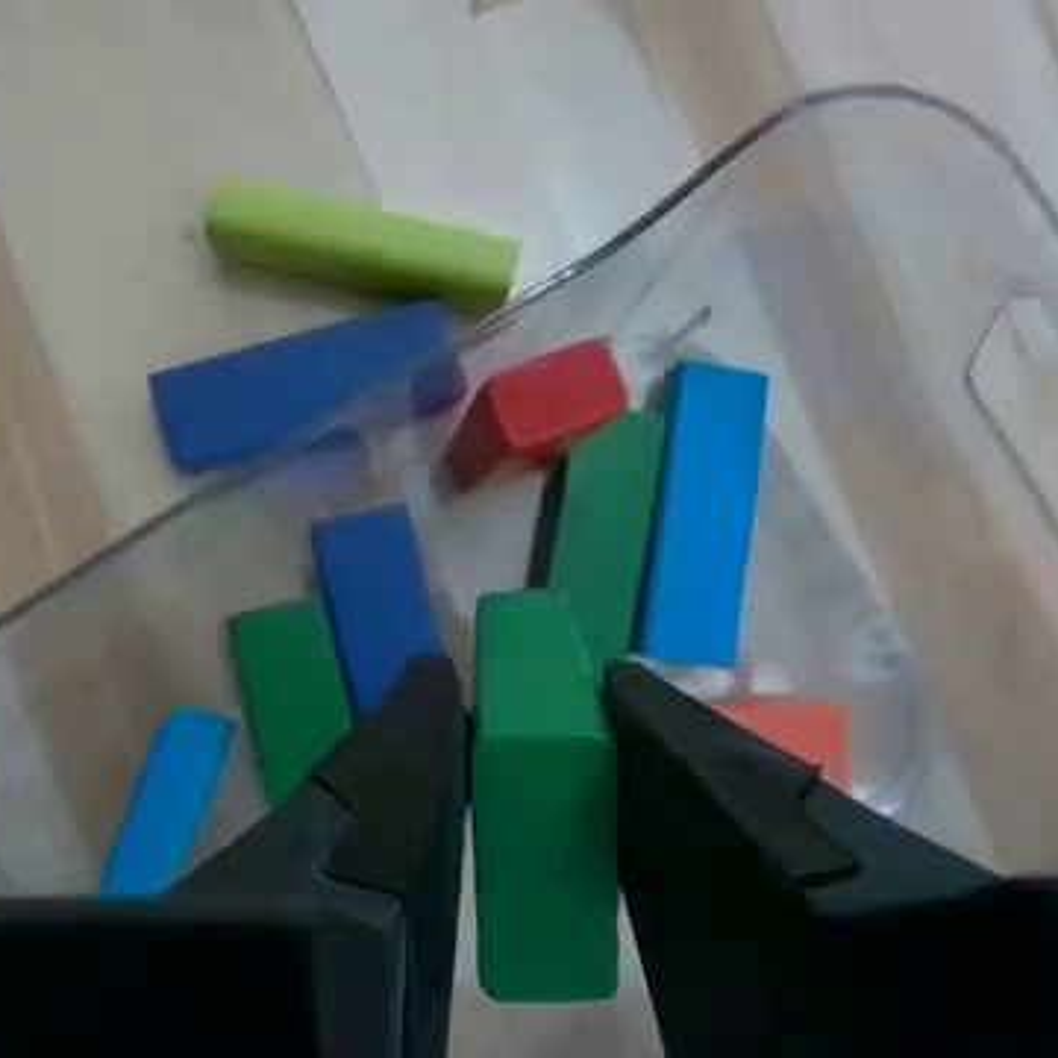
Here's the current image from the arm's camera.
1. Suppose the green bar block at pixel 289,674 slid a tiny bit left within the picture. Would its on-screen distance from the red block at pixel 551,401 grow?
Yes.
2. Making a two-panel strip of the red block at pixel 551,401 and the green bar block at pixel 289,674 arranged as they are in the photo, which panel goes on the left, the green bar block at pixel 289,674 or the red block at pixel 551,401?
The green bar block.
